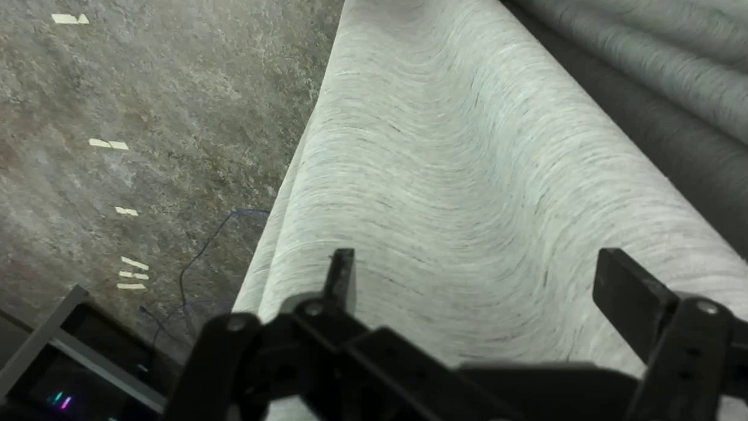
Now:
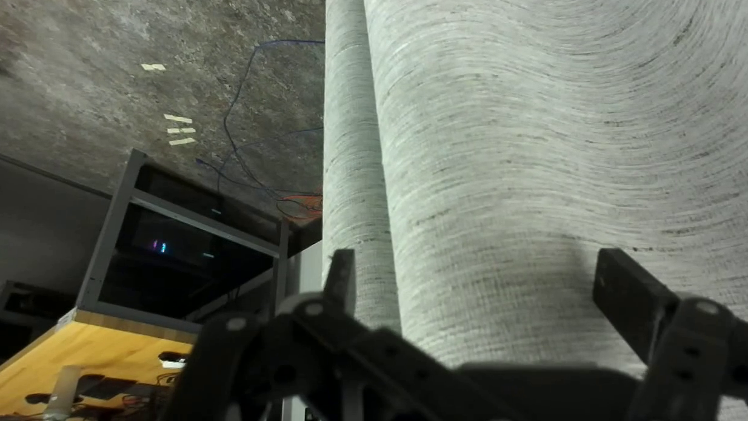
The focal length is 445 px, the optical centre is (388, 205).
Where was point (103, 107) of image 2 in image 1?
[61, 239]
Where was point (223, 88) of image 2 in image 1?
[190, 243]
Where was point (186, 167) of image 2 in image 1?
[126, 313]
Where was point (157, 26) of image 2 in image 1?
[143, 177]
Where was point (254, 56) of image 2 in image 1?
[228, 219]
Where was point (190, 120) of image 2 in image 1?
[146, 267]
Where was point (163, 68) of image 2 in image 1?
[136, 214]
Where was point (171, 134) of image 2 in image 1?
[122, 277]
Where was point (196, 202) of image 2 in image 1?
[122, 354]
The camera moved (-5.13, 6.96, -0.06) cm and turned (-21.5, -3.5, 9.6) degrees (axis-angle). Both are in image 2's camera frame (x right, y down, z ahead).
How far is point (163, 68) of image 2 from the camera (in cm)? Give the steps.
Match in image 1: (136, 214)
Lens distortion: small
With the camera's turn undone = (136, 214) rotated by (21.5, 3.5, -9.6) degrees = (151, 85)
Parallax in y = 85 - 68 = 17 px
Pixels from centre = 85 - 205 = -120 px
Depth = (focal length * move down - pixels from centre * move ahead) / parallax = (445 * 6.96 - (-120) * (-0.06)) / 17 = (3097.2 - 7.2) / 17 = 3090 / 17 = 181.8 cm
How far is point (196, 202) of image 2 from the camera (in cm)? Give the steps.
Match in image 1: (122, 354)
Lens distortion: small
With the camera's turn undone = (122, 354) rotated by (21.5, 3.5, -9.6) degrees = (186, 216)
Parallax in y = 216 - 202 = 14 px
Pixels from centre = 216 - 205 = 11 px
Depth = (focal length * move down - pixels from centre * move ahead) / parallax = (445 * 6.96 - 11 * (-0.06)) / 14 = (3097.2 - (-0.66)) / 14 = 3097.86 / 14 = 221.3 cm
